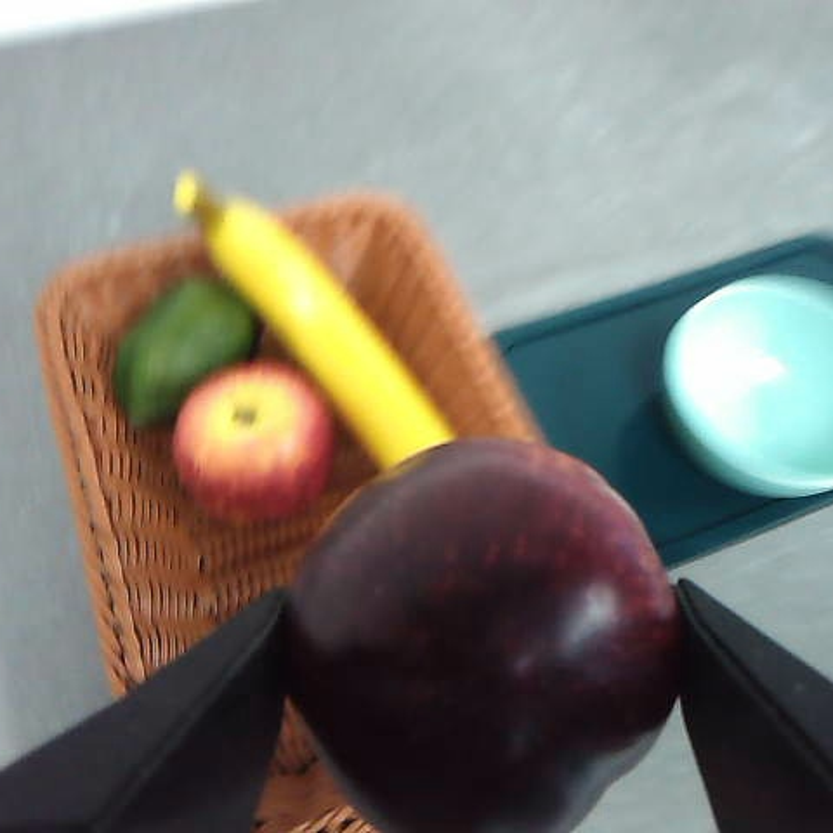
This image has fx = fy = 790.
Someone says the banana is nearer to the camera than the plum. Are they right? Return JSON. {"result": "no"}
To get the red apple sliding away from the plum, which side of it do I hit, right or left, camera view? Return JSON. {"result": "right"}
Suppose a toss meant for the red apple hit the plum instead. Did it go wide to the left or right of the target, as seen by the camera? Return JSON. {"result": "right"}
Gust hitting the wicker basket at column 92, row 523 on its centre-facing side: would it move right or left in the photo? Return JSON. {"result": "left"}
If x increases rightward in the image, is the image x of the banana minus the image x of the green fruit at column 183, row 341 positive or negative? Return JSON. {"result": "positive"}
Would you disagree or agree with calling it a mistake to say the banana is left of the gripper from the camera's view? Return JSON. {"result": "disagree"}
